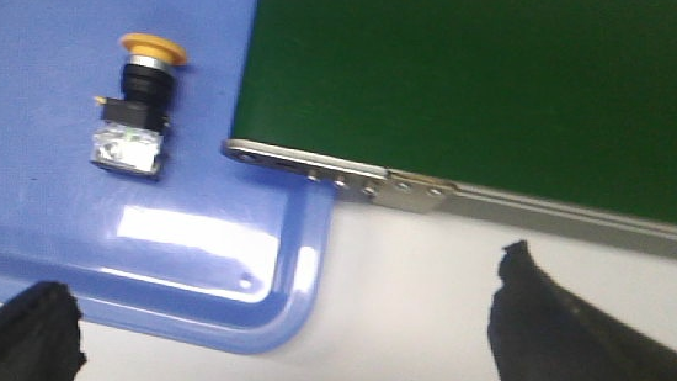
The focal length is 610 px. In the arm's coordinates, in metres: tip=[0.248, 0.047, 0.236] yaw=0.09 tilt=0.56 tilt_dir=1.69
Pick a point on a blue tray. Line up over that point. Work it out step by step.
Blue tray: pixel (15, 6)
Where the gripper would land: (279, 320)
Gap right in the image: about -0.168 m
Gap up in the image: about 0.185 m
Image right, in the arm's axes = (cos(yaw), sin(yaw)) = (cos(0.09), sin(0.09)) = (0.996, 0.090)
Image up, in the arm's axes = (-sin(yaw), cos(yaw)) = (-0.090, 0.996)
Move = gap right * image right + gap up * image up = -0.168 * (0.996, 0.090) + 0.185 * (-0.090, 0.996) = (-0.184, 0.169) m
Goal = tip + move = (0.248, 0.047) + (-0.184, 0.169) = (0.064, 0.216) m
Distance to move = sqrt((-0.184)^2 + 0.169^2) = 0.250 m
Lined up to begin with (within 0.02 m)? 0.250 >= 0.02, so no
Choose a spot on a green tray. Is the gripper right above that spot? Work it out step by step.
Green tray: pixel (483, 53)
Where the gripper would land: (279, 320)
Gap right in the image: about 0.097 m
Gap up in the image: about 0.133 m
Image right, in the arm's axes = (cos(yaw), sin(yaw)) = (cos(0.09), sin(0.09)) = (0.996, 0.090)
Image up, in the arm's axes = (-sin(yaw), cos(yaw)) = (-0.090, 0.996)
Move = gap right * image right + gap up * image up = 0.097 * (0.996, 0.090) + 0.133 * (-0.090, 0.996) = (0.085, 0.141) m
Goal = tip + move = (0.248, 0.047) + (0.085, 0.141) = (0.333, 0.188) m
Distance to move = sqrt(0.085^2 + 0.141^2) = 0.165 m
Lined up (within 0.02 m)? 0.165 >= 0.02, so no
